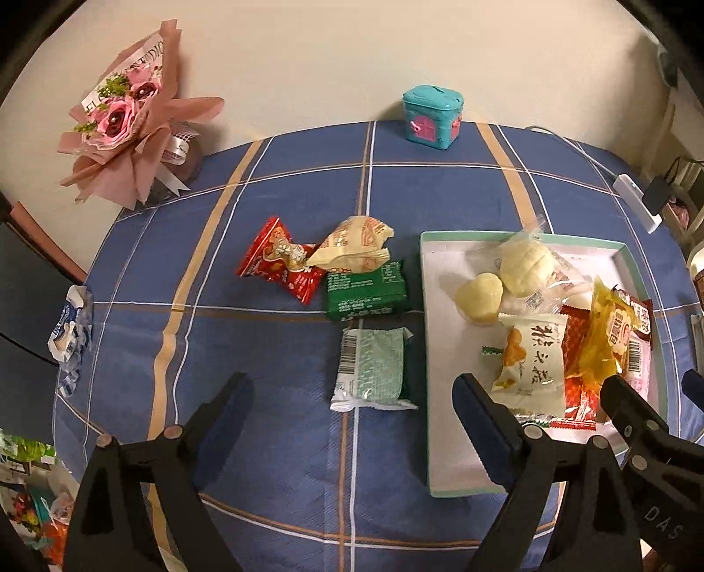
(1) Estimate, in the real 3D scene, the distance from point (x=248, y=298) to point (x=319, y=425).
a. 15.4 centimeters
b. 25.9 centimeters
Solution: a
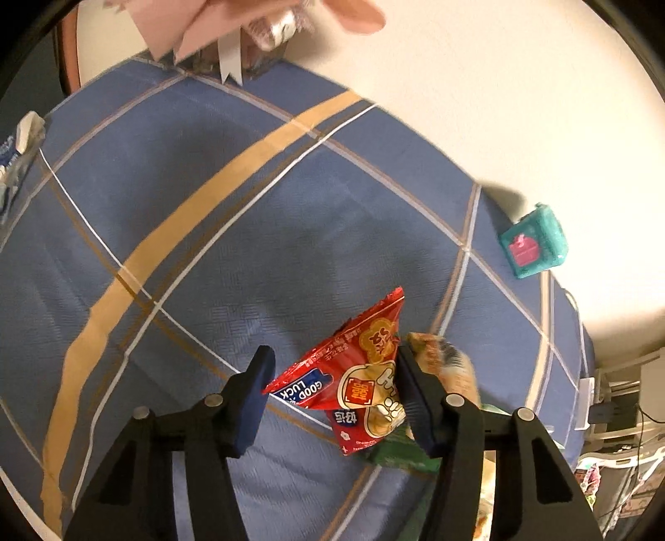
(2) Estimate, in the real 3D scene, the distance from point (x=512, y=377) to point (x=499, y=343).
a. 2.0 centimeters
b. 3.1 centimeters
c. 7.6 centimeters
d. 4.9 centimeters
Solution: d
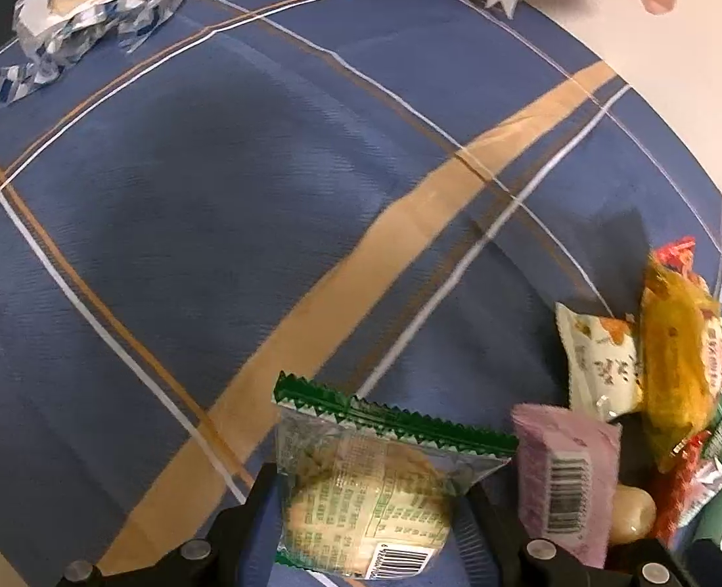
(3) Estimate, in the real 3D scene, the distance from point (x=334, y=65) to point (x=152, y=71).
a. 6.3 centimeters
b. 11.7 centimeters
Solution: b
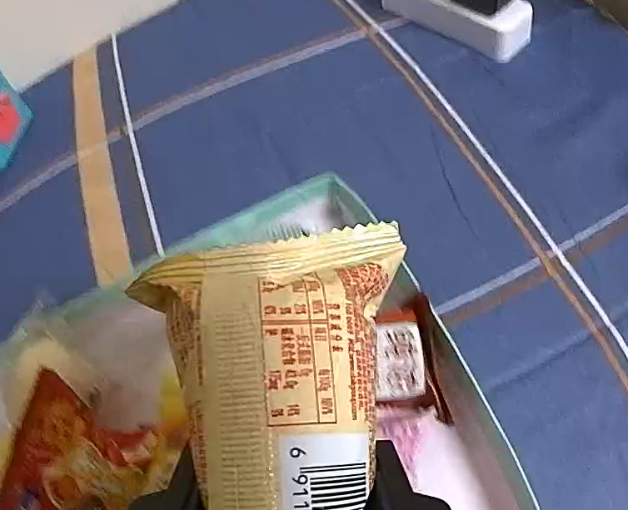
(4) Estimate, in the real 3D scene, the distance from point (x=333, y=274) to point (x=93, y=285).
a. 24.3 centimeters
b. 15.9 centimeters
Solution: a
